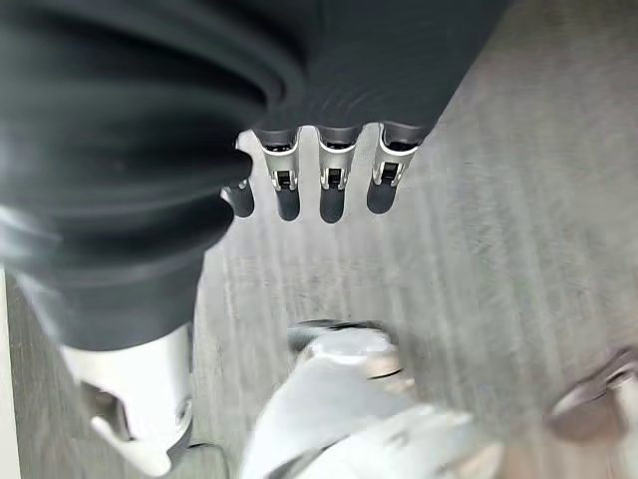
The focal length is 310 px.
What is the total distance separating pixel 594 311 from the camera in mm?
471

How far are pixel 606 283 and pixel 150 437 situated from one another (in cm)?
62.6

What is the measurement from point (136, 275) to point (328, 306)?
0.60 m

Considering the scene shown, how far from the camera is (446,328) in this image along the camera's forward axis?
55.5 cm

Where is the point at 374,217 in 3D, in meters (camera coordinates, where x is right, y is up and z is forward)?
(0.138, 0.074, 0.613)

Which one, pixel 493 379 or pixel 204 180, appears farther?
pixel 493 379

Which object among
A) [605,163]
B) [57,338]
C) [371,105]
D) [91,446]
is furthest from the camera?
[91,446]

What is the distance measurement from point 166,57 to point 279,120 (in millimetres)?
49

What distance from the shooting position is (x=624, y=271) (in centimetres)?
45.7

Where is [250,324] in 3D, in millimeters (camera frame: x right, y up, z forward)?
(-123, -163, 732)

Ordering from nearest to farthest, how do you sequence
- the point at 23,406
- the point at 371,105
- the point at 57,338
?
the point at 57,338 → the point at 371,105 → the point at 23,406

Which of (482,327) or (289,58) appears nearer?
(289,58)

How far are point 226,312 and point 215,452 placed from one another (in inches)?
13.47

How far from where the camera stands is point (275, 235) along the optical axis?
0.71 metres

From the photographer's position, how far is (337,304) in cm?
64.1

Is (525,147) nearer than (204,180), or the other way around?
(204,180)

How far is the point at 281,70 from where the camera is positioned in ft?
0.21

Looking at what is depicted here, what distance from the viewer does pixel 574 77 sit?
1.581 feet

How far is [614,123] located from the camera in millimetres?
462

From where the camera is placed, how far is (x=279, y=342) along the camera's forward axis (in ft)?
2.29

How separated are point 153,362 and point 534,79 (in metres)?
0.67

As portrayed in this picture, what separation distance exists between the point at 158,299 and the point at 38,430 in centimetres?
152.8

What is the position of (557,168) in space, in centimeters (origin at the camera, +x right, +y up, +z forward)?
(39.9, 13.6, 49.2)
